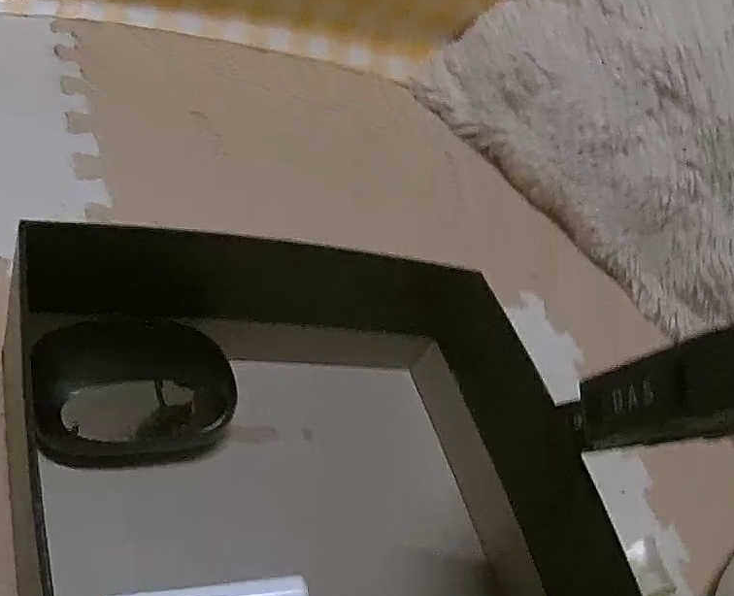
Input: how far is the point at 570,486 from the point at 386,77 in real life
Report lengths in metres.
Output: 0.477 metres.
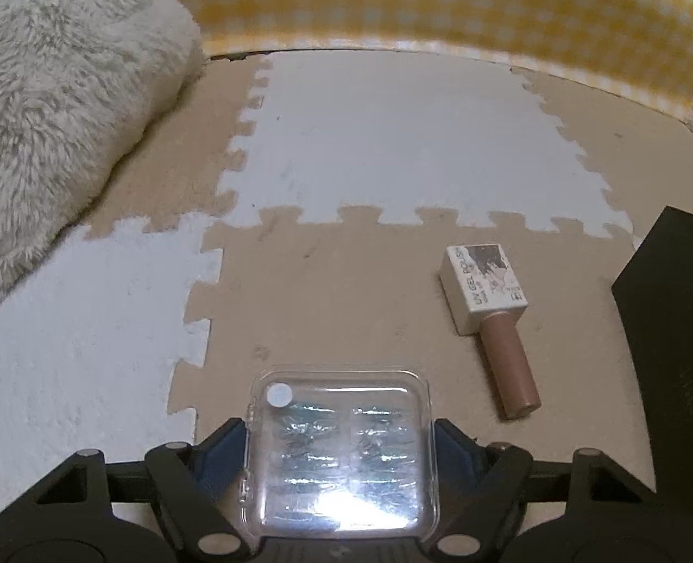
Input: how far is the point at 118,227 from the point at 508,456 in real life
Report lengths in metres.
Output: 0.247 metres.
